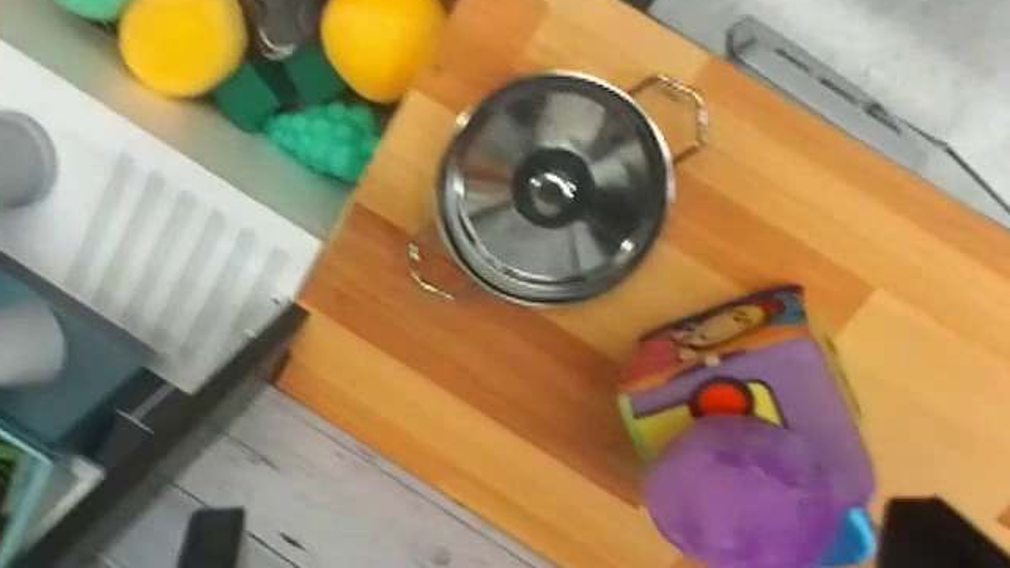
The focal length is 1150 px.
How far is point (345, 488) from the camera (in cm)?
58.4
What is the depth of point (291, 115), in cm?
64.5
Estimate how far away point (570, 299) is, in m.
0.529
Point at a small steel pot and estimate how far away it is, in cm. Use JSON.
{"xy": [559, 164], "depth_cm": 50.8}
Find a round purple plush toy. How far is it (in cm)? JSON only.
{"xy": [740, 497], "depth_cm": 41.6}
